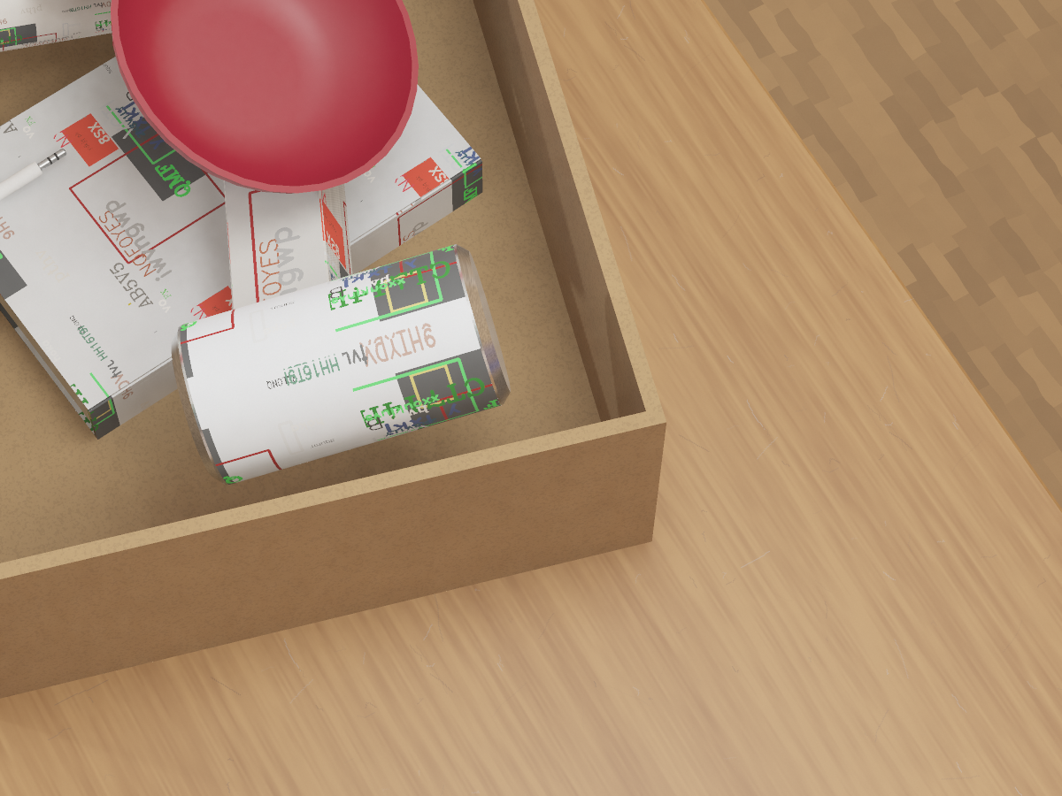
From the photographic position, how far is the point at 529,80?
4.076 ft

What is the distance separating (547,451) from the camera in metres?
1.133

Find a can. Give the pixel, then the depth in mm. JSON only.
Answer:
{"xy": [339, 365], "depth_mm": 1112}

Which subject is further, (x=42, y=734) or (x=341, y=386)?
(x=42, y=734)

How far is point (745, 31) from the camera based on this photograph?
84.19 inches

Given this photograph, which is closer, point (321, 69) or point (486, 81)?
point (321, 69)

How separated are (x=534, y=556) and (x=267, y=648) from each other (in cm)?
11.9

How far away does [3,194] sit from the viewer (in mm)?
1274

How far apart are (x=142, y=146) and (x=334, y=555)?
0.768ft

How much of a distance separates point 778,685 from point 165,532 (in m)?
0.274

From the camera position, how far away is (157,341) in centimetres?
124.9

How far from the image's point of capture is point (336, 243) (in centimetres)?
122.9

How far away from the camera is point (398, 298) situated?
1.116 metres

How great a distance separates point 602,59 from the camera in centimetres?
135.1

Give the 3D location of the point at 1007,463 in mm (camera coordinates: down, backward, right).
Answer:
(28, -1263, 208)

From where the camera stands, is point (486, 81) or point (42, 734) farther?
point (486, 81)

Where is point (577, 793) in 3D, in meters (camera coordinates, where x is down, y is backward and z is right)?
(0.163, -1.196, 0.019)
